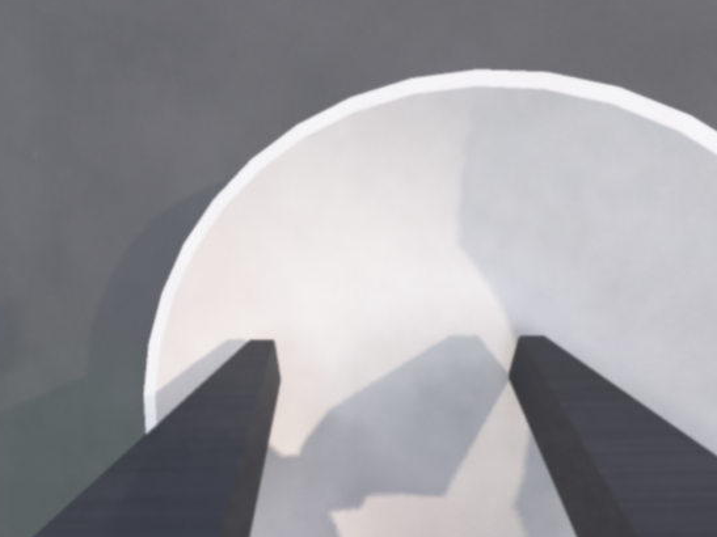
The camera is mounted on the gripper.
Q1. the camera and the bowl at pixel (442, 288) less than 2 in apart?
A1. no

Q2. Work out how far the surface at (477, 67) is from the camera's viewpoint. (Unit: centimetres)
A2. 10.8 cm

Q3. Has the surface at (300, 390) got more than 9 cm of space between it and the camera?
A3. yes

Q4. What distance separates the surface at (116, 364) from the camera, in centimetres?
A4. 14.0 cm

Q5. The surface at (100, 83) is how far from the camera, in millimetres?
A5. 135 mm

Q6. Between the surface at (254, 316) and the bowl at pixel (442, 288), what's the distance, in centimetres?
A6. 5.4 cm

